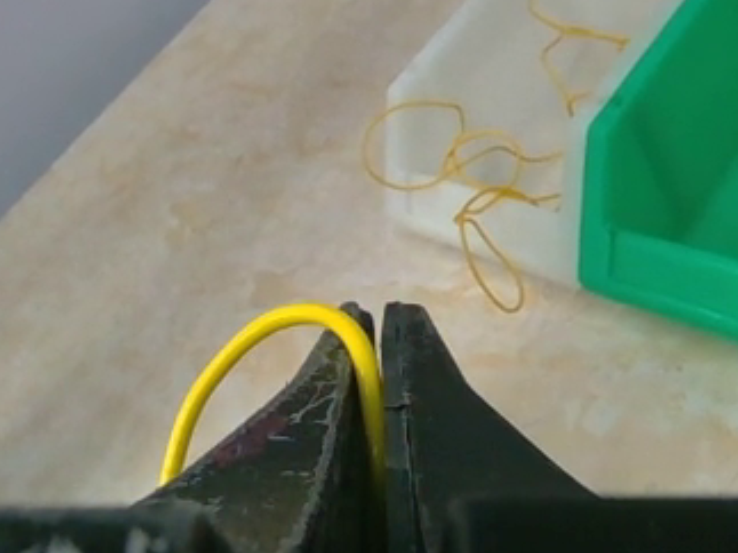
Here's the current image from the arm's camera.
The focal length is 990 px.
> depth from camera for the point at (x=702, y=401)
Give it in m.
Approximately 0.373 metres.
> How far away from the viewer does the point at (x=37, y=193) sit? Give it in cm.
Approximately 77.2 centimetres.
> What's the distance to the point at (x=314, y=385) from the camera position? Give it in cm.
Approximately 10.9 centimetres.
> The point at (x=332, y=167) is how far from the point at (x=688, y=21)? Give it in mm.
Approximately 257 millimetres.
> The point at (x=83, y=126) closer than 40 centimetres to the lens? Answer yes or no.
No.
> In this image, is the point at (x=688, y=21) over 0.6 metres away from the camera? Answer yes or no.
No.
